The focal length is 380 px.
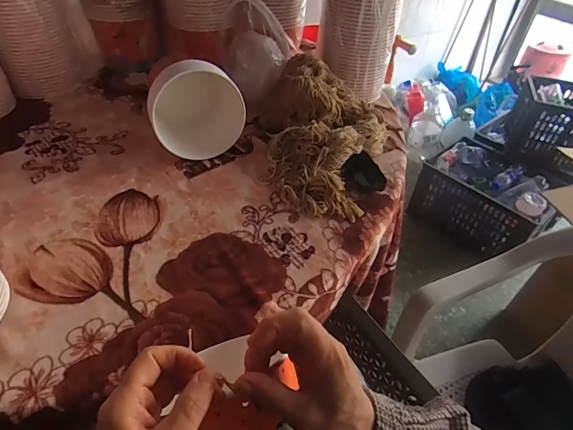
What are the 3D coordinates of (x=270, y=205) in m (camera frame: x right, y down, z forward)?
(-0.026, -0.016, 0.632)

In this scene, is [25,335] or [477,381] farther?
[477,381]

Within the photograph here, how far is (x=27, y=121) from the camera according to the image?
79.8 centimetres

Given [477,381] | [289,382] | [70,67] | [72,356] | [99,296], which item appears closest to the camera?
[289,382]

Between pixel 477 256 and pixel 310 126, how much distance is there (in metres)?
1.20

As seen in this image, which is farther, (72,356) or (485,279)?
(485,279)

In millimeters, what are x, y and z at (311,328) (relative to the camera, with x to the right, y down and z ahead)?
(17, 79, 264)

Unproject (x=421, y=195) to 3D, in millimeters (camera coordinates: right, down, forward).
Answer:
(610, -86, 1712)

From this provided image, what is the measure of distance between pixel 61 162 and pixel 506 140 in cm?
168.0

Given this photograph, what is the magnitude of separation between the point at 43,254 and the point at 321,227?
0.41 metres

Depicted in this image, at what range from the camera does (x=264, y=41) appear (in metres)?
0.76

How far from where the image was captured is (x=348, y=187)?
659 millimetres

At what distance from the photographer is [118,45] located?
934 millimetres

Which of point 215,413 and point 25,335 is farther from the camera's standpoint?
point 25,335

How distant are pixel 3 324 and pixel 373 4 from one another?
0.81 meters

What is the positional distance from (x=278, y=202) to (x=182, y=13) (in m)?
0.51

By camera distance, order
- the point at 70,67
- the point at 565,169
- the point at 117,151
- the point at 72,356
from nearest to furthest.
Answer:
the point at 72,356
the point at 117,151
the point at 70,67
the point at 565,169

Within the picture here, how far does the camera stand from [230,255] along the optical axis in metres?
0.55

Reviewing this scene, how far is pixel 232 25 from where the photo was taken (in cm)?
83.9

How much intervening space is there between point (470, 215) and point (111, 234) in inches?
55.29

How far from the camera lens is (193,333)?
45.4 cm

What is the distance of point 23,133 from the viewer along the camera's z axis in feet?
2.49

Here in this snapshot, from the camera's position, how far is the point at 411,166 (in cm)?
203.5
